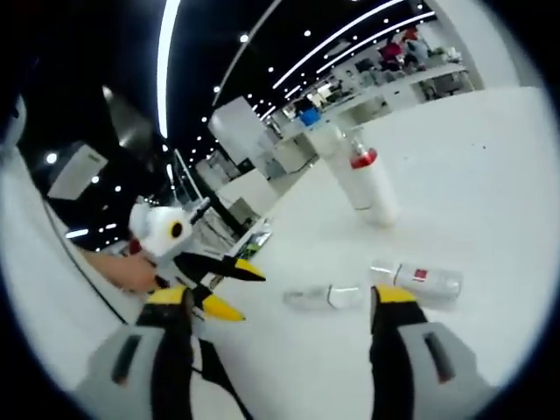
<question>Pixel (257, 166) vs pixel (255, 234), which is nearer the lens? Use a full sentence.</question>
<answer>Of pixel (255, 234) and pixel (257, 166), the one nearer the lens is pixel (255, 234).</answer>
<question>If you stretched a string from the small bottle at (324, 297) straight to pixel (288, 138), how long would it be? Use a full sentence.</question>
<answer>The Euclidean distance from the small bottle at (324, 297) to pixel (288, 138) measures 3.55 m.</answer>
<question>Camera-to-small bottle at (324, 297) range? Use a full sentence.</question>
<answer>The distance from the camera to the small bottle at (324, 297) is 0.21 m.</answer>
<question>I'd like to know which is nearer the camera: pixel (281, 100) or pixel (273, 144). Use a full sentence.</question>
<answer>Depth-wise, of pixel (281, 100) and pixel (273, 144), the nearer is pixel (273, 144).</answer>
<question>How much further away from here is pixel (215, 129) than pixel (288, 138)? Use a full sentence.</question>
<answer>The extra depth of pixel (215, 129) over pixel (288, 138) is 1.03 m.</answer>
